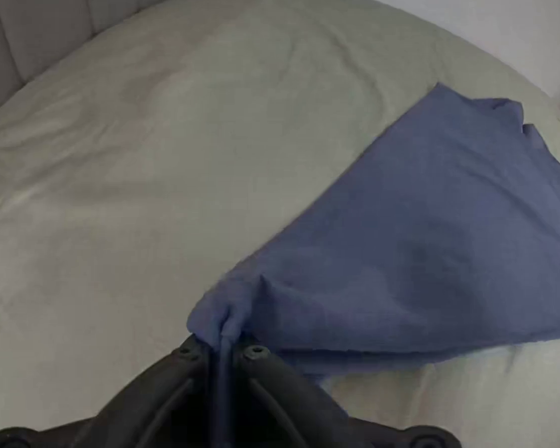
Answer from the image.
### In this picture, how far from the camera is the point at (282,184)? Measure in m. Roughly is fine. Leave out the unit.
0.20

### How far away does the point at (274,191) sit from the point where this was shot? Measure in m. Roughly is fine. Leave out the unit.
0.20

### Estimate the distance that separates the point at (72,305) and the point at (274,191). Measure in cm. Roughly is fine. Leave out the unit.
15

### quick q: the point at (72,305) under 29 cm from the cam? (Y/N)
Y

